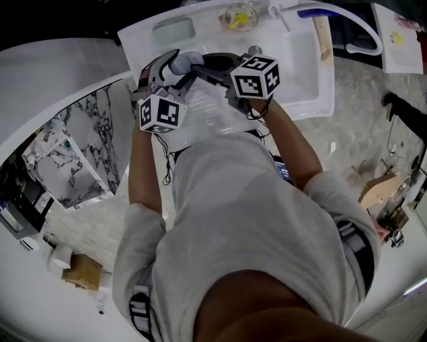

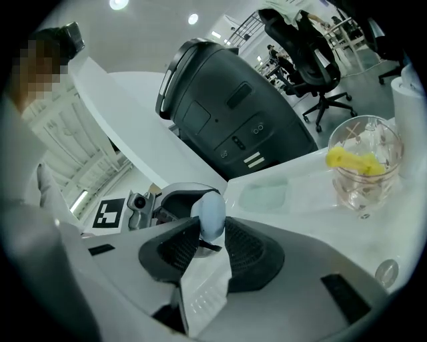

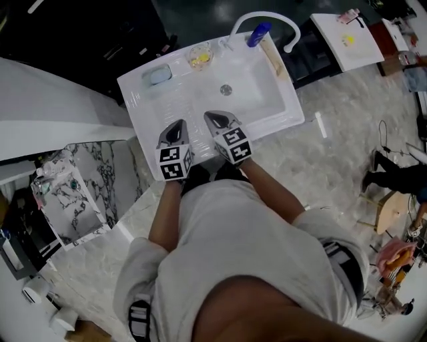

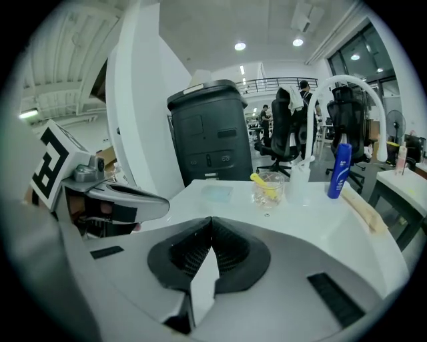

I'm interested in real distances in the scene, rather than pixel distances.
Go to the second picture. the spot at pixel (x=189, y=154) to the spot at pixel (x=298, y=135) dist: 0.56 m
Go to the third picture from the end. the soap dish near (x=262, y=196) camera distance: 0.22 m
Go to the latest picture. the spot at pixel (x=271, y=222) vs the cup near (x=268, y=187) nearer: the spot at pixel (x=271, y=222)
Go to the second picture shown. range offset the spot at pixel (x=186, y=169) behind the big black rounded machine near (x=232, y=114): 0.11 m
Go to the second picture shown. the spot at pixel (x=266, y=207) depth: 0.20 m
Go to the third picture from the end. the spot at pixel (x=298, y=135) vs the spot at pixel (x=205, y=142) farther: the spot at pixel (x=205, y=142)
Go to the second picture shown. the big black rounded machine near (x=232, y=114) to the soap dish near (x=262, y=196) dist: 0.35 m
